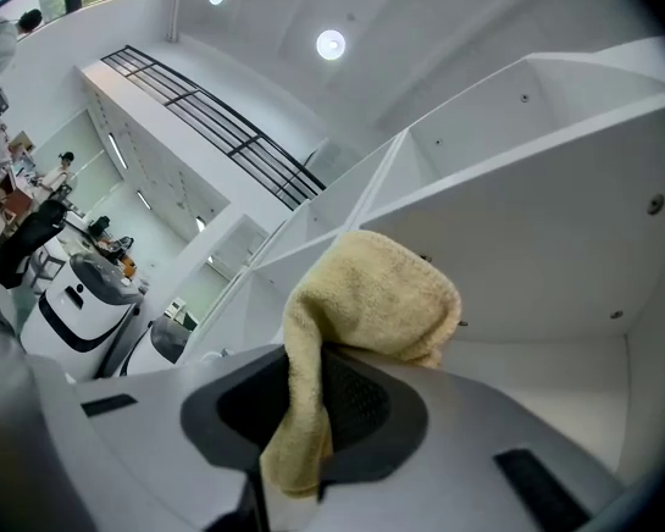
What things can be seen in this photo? There is a cloth held in a gripper, white shelving, a railing, ceiling lights, white machines with dark parts, and people in the background.
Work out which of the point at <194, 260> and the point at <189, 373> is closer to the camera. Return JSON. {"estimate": "point at <189, 373>"}
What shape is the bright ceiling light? The bright ceiling light looks round.
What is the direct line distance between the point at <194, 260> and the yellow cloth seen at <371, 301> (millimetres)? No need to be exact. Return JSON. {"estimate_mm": 1979}
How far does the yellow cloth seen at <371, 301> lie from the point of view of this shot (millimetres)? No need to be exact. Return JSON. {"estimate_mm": 93}
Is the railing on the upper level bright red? No, it's black.
